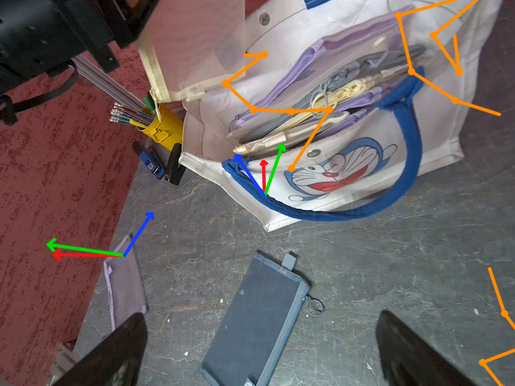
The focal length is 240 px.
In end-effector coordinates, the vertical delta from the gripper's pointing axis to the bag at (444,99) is 0.062m up.
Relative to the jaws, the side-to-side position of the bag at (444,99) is 0.193m right.
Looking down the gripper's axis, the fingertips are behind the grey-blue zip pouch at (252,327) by 0.202m.
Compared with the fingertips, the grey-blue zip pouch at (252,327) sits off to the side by 0.009m left.
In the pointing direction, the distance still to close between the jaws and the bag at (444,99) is 0.197m.
